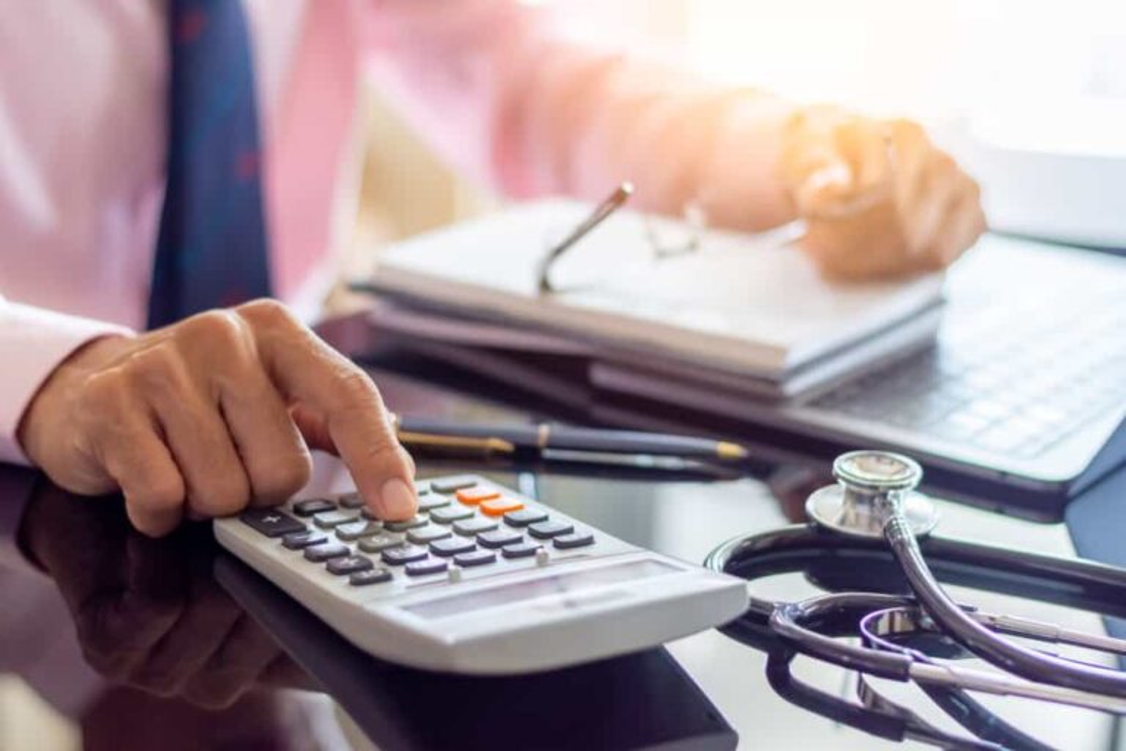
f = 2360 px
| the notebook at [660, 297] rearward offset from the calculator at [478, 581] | 0.325 metres |
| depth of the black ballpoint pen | 0.915 metres |
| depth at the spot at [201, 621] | 0.769 metres |
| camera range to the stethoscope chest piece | 0.812 metres |
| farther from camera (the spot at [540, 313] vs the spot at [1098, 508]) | the spot at [540, 313] |
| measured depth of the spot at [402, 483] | 0.789 metres |
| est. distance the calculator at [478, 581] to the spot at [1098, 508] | 0.266 metres |
